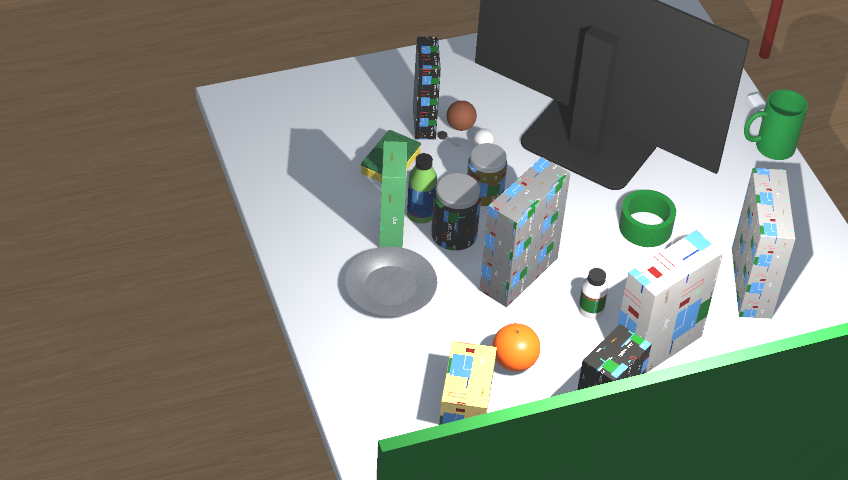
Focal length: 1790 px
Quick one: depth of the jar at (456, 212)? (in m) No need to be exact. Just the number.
3.1

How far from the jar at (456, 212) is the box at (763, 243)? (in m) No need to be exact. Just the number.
0.5

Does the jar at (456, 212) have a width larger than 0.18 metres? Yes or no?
no

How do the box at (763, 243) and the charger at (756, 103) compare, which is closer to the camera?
box

